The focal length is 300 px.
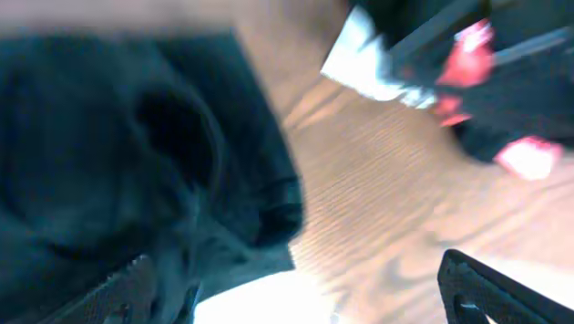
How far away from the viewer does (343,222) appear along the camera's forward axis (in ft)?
1.094

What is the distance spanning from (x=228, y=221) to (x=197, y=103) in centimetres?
11.8

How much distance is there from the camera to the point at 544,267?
427mm

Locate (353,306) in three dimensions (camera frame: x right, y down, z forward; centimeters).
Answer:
(7.2, 15.6, 31.7)

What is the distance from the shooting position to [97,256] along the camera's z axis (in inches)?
8.64

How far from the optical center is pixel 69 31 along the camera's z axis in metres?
0.279

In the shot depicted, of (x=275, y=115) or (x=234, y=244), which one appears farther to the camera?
(x=275, y=115)

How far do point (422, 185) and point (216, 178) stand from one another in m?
0.264

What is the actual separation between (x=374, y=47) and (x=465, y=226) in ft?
0.881

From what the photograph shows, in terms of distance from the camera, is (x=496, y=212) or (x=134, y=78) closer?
(x=134, y=78)

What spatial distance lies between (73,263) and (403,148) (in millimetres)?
362

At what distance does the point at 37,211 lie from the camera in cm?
21.1

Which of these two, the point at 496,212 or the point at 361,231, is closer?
the point at 361,231

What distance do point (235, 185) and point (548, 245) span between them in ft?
1.584

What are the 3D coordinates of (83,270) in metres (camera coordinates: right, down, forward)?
(-0.148, 0.079, 0.214)

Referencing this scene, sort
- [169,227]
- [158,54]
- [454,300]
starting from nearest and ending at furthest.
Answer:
[454,300], [169,227], [158,54]

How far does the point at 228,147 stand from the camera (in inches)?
11.70

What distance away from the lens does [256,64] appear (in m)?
0.337

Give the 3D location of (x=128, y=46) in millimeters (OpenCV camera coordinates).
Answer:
(-153, -112, 285)

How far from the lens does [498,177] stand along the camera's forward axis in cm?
43.2

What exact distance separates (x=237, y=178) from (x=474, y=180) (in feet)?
1.106

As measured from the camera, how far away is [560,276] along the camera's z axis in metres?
0.434

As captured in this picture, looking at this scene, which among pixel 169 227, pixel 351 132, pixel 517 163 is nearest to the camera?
pixel 169 227
